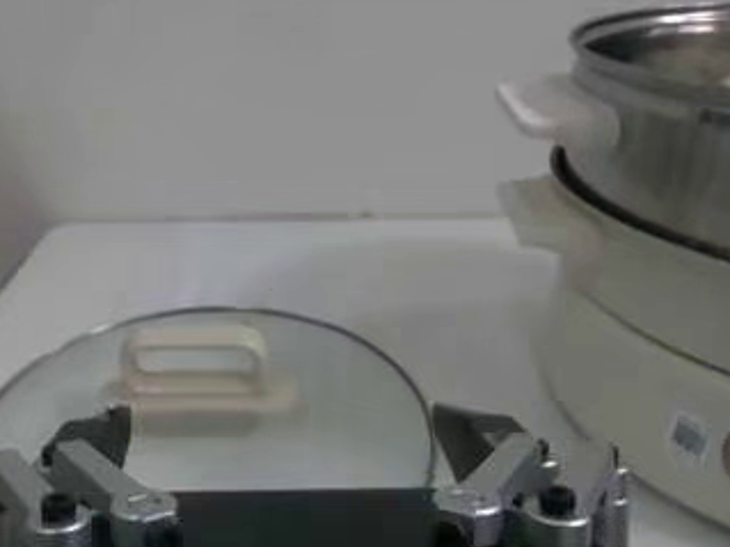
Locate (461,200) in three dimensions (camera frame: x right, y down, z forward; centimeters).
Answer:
(9.1, -7.3, 76.2)

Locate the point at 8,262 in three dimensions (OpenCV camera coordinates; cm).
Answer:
(-38.3, -1.1, 75.9)

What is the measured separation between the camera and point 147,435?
0.45 m

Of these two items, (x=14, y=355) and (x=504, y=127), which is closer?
(x=14, y=355)

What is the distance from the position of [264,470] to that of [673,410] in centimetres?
21.4

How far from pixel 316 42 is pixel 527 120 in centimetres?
34.3

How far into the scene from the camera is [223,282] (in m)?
0.63

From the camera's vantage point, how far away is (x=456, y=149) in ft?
2.42

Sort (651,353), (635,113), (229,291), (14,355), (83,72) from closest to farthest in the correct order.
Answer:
(635,113)
(651,353)
(14,355)
(229,291)
(83,72)

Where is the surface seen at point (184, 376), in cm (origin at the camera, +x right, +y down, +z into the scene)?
(-10.7, 6.1, 43.7)

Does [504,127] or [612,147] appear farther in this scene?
[504,127]

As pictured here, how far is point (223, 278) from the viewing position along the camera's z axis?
63.8 centimetres

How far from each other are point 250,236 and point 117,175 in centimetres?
15.1

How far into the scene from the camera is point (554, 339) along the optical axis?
0.48 meters

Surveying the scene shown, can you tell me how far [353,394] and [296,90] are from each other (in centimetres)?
32.7

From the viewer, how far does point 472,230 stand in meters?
0.73

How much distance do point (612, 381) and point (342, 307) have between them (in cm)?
23.1

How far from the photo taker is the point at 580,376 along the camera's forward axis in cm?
45.0

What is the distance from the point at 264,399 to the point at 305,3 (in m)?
0.39

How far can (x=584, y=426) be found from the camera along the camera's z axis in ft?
1.49

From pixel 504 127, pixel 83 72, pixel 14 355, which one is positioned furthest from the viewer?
pixel 504 127

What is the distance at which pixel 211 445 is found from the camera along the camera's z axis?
447 millimetres

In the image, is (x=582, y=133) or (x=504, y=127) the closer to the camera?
(x=582, y=133)
